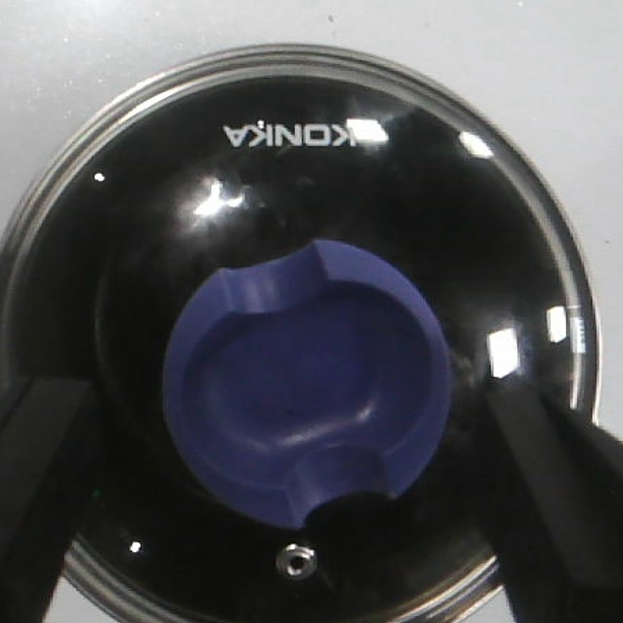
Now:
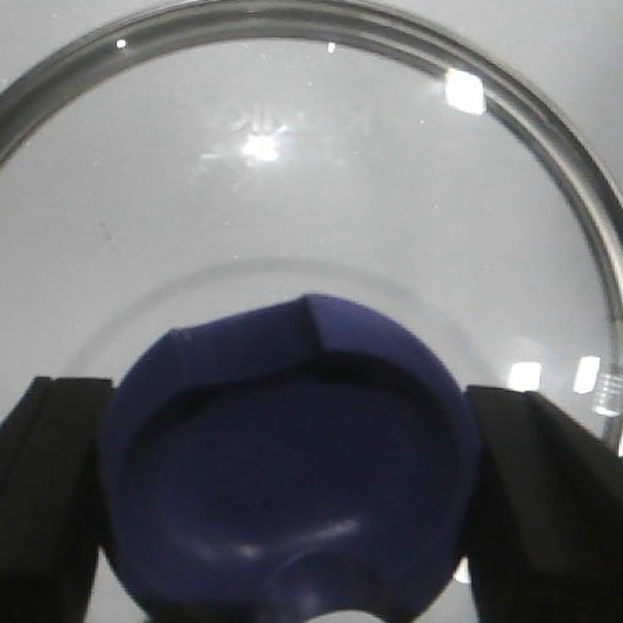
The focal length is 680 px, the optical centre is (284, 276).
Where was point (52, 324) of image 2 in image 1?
out of view
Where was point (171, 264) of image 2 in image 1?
out of view
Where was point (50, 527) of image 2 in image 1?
on the gripper
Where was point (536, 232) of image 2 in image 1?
out of view
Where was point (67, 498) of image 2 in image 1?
on the gripper
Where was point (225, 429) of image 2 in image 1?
moved
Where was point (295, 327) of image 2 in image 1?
on the gripper
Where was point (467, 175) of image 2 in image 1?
out of view
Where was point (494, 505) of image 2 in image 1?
on the gripper
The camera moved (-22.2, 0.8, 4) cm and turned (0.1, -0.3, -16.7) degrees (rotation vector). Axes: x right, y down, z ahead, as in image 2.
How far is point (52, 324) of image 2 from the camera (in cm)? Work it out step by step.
Same point in image 1: out of view, so can't triangulate
Estimated depth ~ 23.5 cm
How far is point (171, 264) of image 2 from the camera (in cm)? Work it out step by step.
Same point in image 1: out of view, so can't triangulate
Estimated depth ~ 23.5 cm
